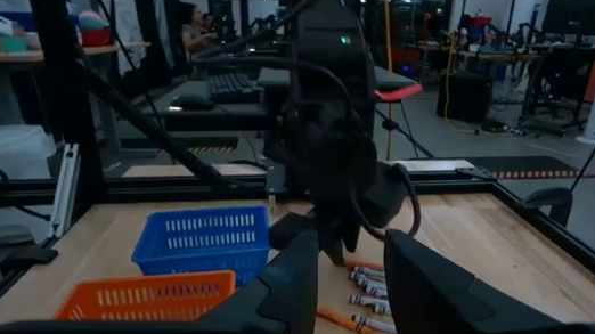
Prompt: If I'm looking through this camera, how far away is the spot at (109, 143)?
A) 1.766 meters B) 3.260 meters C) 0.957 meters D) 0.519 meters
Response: B

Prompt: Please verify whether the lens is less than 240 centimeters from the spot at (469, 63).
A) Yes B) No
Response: B

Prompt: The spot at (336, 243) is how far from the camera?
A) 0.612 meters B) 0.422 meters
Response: B

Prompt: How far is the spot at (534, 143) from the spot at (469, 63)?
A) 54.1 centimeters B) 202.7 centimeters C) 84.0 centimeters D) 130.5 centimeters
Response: D

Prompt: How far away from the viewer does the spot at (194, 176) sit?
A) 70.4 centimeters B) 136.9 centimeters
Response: A

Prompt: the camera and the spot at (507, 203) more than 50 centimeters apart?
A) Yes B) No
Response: A

